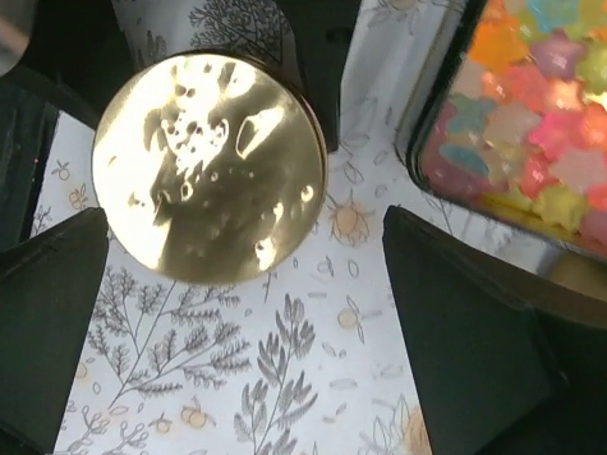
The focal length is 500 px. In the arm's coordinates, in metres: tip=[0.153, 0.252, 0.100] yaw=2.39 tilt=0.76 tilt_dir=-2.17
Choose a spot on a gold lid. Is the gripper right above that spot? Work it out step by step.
Gold lid: pixel (211, 150)
Going straight down, the gripper lands at: (255, 203)
Gap right in the picture ≈ -0.015 m
Gap up in the picture ≈ 0.017 m
Picture right, in the arm's axes = (cos(yaw), sin(yaw)) = (cos(2.39), sin(2.39)) = (-0.731, 0.683)
Picture up, in the arm's axes = (-sin(yaw), cos(yaw)) = (-0.683, -0.731)
Move = gap right × picture right + gap up × picture up = -0.015 × (-0.731, 0.683) + 0.017 × (-0.683, -0.731) = (-0.001, -0.023) m
Target = tip + move = (0.153, 0.252) + (-0.001, -0.023) = (0.152, 0.229) m
Distance to move = √((-0.001)² + (-0.023)²) = 0.023 m
Lined up (within 0.02 m)? 0.023 ≥ 0.02, so no
